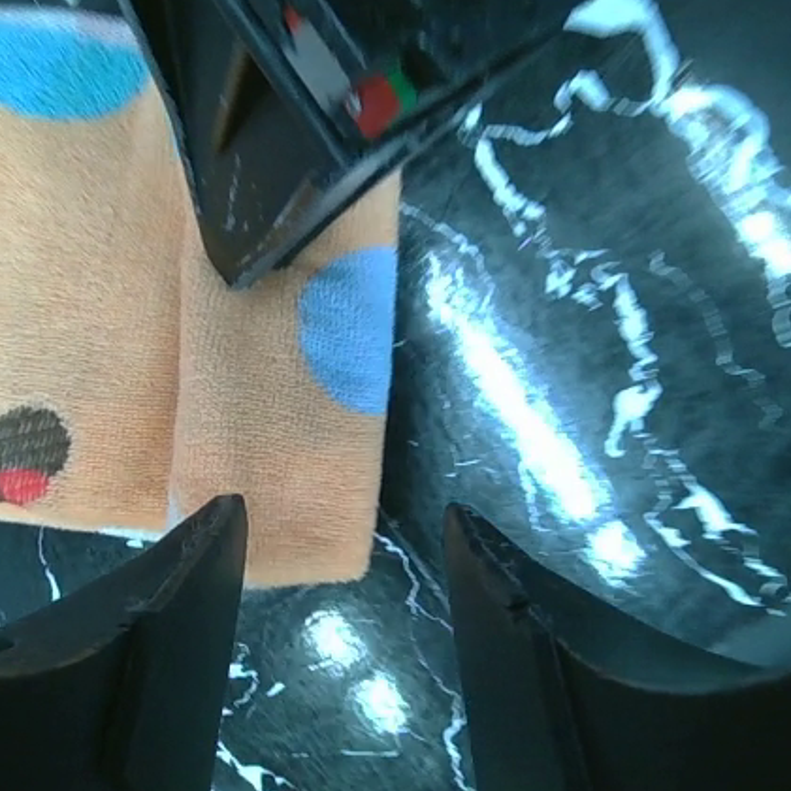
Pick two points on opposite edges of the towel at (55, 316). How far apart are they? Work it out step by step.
True size ≈ 13.2 cm
Opposite edges: (35, 523), (85, 15)
Size in pixels = √((85 - 35)² + (523 - 15)²) = 510 px
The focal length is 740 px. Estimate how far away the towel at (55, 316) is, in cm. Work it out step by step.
Depth = focal length · true size / size in pixels = 740 · 13.2 / 510 = 19.2 cm
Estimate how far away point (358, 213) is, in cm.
18.7
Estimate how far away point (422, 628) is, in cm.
22.1
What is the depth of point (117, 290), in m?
0.191
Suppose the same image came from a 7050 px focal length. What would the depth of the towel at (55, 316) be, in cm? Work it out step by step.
Depth = focal length · true size / size in pixels = 7050 · 13.2 / 510 = 182.5 cm
